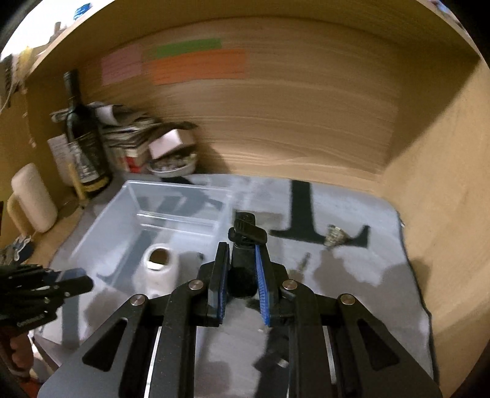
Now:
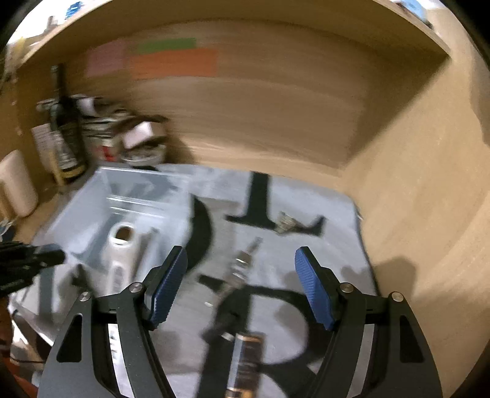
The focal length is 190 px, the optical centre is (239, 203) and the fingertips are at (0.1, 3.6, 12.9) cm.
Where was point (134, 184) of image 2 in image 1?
[165, 197]
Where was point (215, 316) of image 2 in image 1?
[267, 342]
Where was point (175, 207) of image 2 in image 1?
[212, 223]
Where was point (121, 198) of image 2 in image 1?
[152, 214]
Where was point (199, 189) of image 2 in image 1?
[237, 202]
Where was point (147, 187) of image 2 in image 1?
[179, 201]
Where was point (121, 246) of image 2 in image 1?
[157, 272]
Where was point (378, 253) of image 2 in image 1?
[423, 261]
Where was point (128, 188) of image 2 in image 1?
[158, 203]
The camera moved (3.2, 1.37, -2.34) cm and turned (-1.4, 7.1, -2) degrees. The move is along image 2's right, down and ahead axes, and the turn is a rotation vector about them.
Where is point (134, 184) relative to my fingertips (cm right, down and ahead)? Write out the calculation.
In image 1: (165, 197)
Lens distortion: too large to triangulate
Depth by eye: about 26.2 cm
Right of the camera: about -16.4 cm
Down from the camera: about -2.9 cm
From the fingertips = (right, down, depth) - fingertips = (-16.4, -2.9, 26.2) - (0.1, 3.6, 12.9) = (-16.5, -6.5, 13.3) cm
Between the fingers? no
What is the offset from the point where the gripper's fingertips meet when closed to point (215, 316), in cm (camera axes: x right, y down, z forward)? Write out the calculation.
In image 1: (267, 342)
Lens distortion: too large to triangulate
Depth by eye: about 18.4 cm
Right of the camera: about -2.7 cm
Down from the camera: about 12.7 cm
From the fingertips = (right, down, depth) - fingertips = (-2.7, 12.7, 18.4) - (0.1, 3.6, 12.9) = (-2.8, 9.1, 5.5) cm
Between the fingers? no
